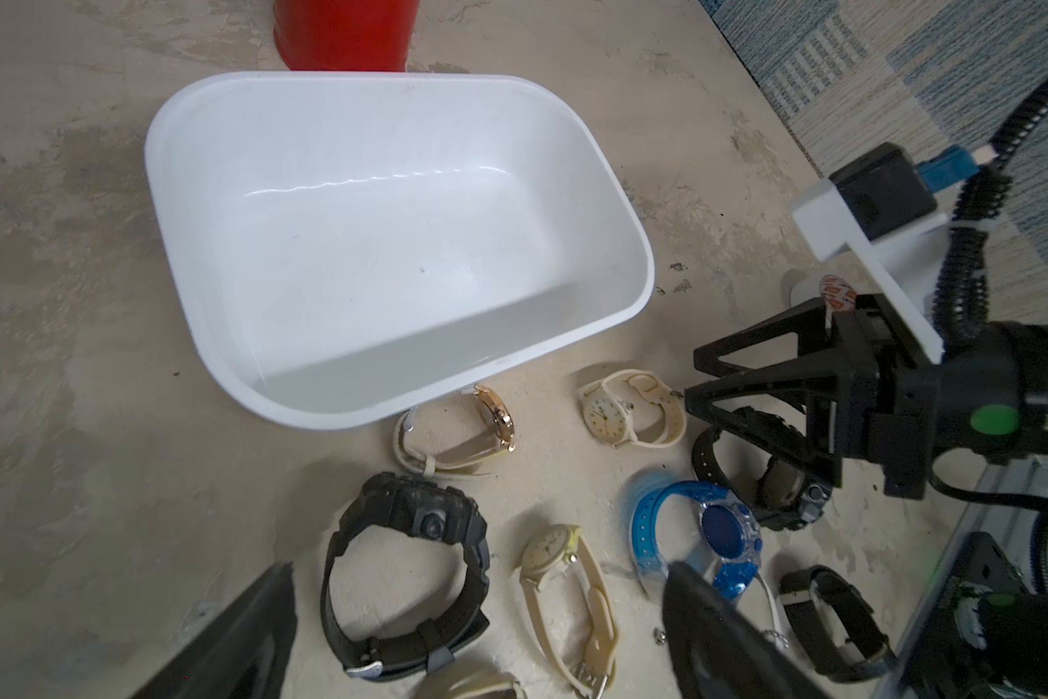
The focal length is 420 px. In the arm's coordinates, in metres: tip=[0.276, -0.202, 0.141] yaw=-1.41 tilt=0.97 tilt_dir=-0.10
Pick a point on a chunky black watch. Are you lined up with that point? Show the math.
Chunky black watch: at (409, 576)
Going straight down, the gripper lands at: (388, 570)
Gap right in the picture ≈ 0.011 m
Gap up in the picture ≈ -0.003 m
Picture right, in the arm's axes = (cos(yaw), sin(yaw)) = (cos(-1.41), sin(-1.41)) = (0.160, -0.987)
Picture up, in the arm's axes = (-sin(yaw), cos(yaw)) = (0.987, 0.160)
Move = gap right × picture right + gap up × picture up = 0.011 × (0.160, -0.987) + (-0.003) × (0.987, 0.160) = (-0.001, -0.011) m
New position = tip + move = (0.276, -0.202) + (-0.001, -0.011) = (0.275, -0.213) m
Length of the move = √((-0.001)² + (-0.011)²) = 0.011 m
Lined up (within 0.02 m)? 0.011 < 0.02, so yes
